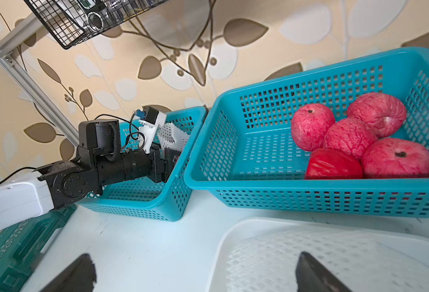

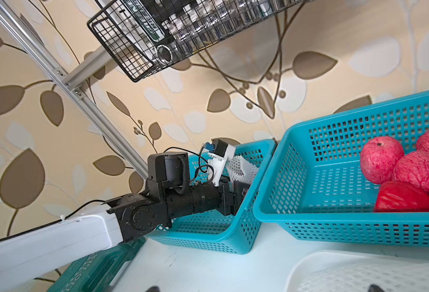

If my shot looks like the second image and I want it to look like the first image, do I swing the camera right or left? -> right
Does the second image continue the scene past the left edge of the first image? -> yes
